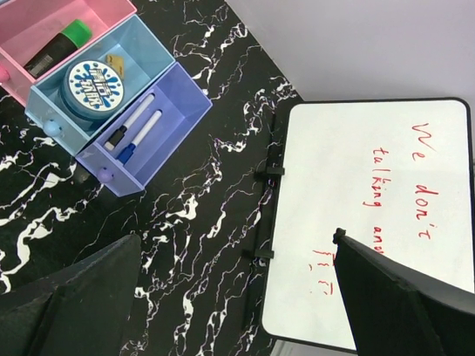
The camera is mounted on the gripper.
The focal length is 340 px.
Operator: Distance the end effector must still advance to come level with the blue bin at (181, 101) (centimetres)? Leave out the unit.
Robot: 35.0
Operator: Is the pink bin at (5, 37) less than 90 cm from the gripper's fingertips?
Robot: Yes
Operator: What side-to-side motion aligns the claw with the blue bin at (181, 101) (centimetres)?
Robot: 8.1 left
